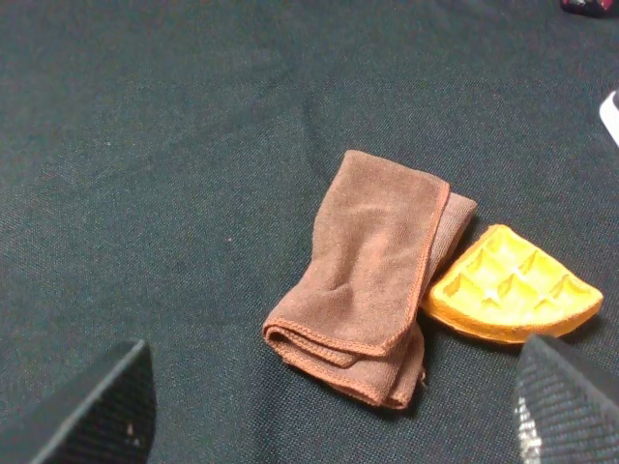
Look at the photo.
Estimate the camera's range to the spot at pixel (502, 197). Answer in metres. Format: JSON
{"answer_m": 0.438}
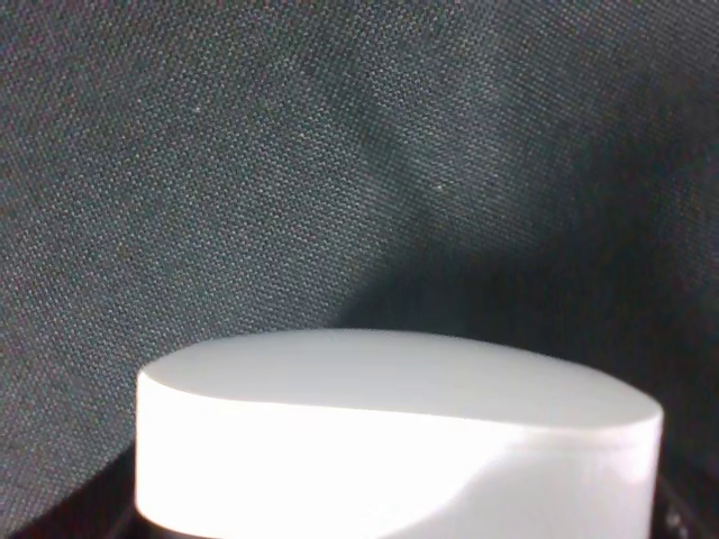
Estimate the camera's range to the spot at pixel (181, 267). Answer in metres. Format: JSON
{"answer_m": 0.214}
